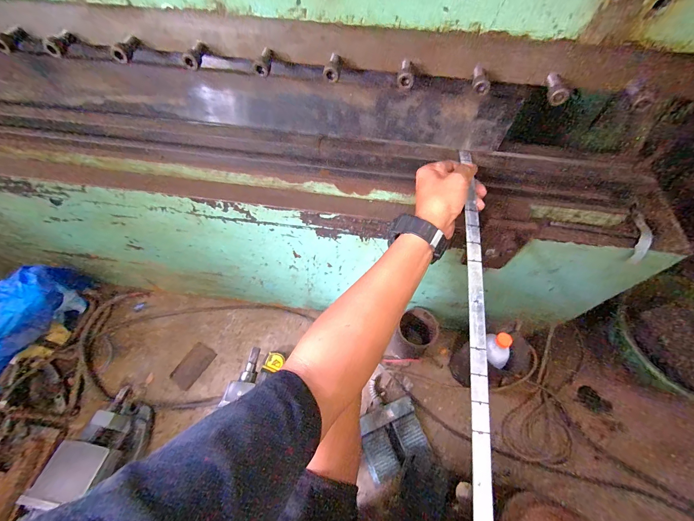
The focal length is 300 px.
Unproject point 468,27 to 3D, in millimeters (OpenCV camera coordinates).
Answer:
(118, -225, 292)

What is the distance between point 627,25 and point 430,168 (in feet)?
0.71

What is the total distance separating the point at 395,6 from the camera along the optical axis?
0.935 ft

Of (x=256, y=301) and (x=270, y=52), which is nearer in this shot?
(x=270, y=52)

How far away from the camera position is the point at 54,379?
0.81 meters

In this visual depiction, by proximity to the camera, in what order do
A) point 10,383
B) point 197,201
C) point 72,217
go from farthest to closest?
point 10,383
point 72,217
point 197,201

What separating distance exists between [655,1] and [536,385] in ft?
2.75

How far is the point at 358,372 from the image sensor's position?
0.34 metres

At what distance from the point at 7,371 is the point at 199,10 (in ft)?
3.37

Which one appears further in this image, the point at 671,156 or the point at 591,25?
the point at 671,156

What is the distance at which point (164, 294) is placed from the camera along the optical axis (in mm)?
954

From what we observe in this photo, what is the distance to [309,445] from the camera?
28.2 cm

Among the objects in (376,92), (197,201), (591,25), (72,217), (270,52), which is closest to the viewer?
(591,25)

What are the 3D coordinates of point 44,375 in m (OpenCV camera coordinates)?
(-0.810, 0.307, 0.806)

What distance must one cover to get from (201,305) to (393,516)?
77.5cm

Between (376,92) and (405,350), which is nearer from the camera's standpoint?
(376,92)

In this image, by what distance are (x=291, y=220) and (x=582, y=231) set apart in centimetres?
49.7

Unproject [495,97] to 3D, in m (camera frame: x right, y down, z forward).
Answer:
(0.187, -0.206, 0.380)

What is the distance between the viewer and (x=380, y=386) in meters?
0.85

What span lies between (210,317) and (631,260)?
1.03m

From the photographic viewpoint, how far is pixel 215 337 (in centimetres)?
90.1

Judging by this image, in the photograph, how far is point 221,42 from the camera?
35.3 centimetres

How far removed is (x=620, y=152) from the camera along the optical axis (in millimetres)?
425
